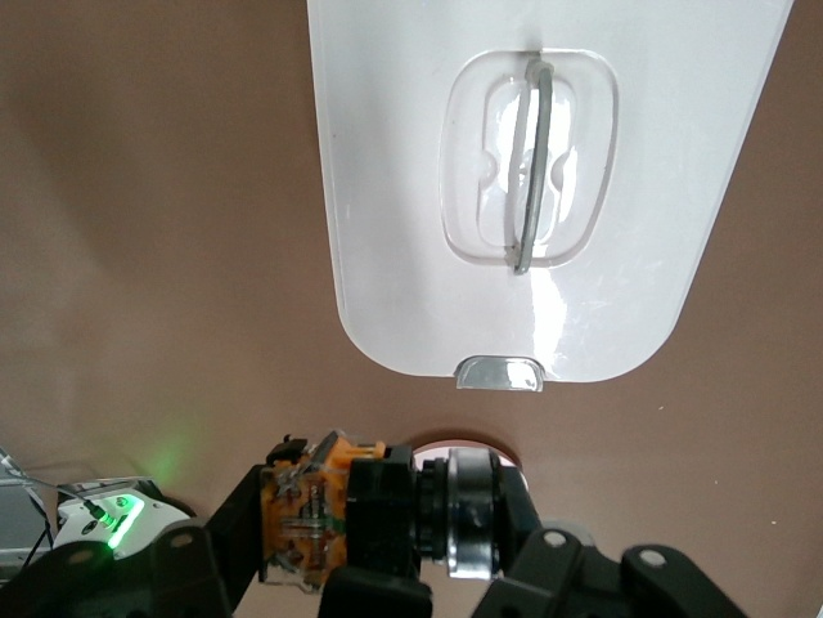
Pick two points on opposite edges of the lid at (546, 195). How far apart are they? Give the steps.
Physical span ≈ 23.5 cm
Edges: (325, 195), (722, 195)
Apparent span = 722 − 325 = 397 px
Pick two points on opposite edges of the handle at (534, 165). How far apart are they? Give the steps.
Physical span ≈ 11.6 cm
Edges: (527, 270), (542, 62)
Apparent span = √((542 − 527)² + (270 − 62)²) = 209 px
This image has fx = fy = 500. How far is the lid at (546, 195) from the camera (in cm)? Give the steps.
Distance from the camera = focal length × physical span / apparent span = 500 × 23.5 / 397 = 29.6 cm
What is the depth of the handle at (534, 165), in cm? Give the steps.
Distance from the camera = focal length × physical span / apparent span = 500 × 11.6 / 209 = 27.8 cm
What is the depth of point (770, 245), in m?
0.465
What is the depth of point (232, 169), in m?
0.456
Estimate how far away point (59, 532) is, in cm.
79.3
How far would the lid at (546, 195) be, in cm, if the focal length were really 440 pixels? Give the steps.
Distance from the camera = focal length × physical span / apparent span = 440 × 23.5 / 397 = 26.0 cm
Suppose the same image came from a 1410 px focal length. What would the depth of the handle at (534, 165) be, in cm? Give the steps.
Distance from the camera = focal length × physical span / apparent span = 1410 × 11.6 / 209 = 78.3 cm
